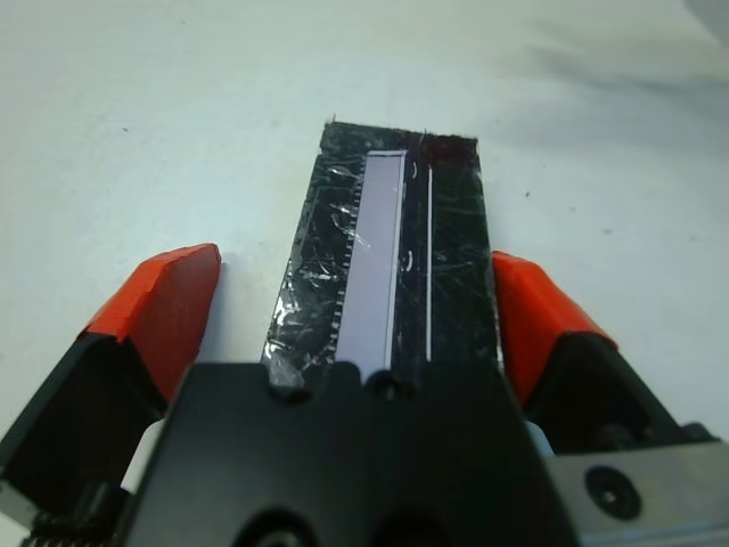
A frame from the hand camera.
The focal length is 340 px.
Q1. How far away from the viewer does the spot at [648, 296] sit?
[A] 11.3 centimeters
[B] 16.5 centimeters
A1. [A]

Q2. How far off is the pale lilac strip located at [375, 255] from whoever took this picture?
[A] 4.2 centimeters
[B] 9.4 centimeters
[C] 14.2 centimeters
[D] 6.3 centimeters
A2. [B]

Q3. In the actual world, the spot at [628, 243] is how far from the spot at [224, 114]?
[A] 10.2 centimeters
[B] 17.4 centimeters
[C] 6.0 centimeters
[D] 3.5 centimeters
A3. [B]

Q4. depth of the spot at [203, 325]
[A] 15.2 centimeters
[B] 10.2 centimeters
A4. [B]

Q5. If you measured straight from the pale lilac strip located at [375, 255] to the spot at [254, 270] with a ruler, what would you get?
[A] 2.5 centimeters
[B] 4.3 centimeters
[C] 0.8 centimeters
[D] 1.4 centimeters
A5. [B]

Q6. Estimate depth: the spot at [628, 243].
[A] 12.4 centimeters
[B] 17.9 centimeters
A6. [A]

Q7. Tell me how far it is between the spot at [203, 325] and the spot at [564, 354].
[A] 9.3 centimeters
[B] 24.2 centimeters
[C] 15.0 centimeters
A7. [A]

